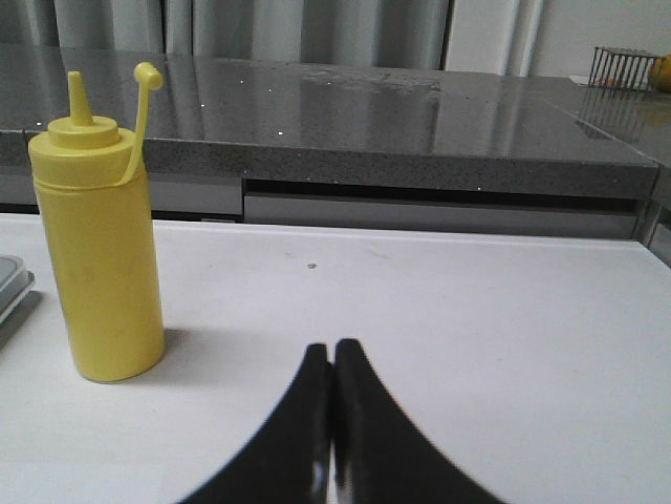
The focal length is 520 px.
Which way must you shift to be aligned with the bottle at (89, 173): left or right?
Pretty sure it's left.
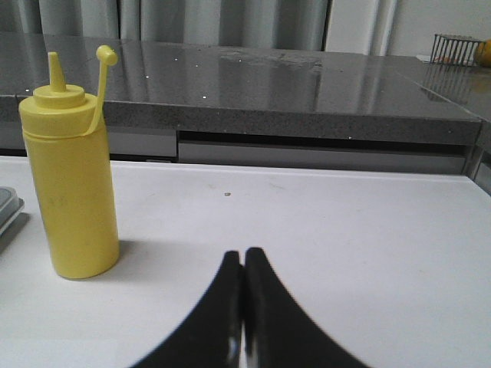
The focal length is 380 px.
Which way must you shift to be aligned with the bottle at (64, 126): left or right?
Pretty sure it's left.
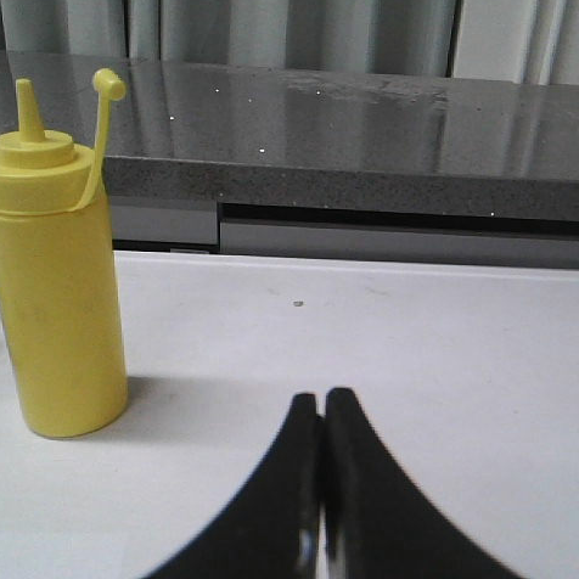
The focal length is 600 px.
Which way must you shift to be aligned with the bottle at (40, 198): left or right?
Pretty sure it's left.
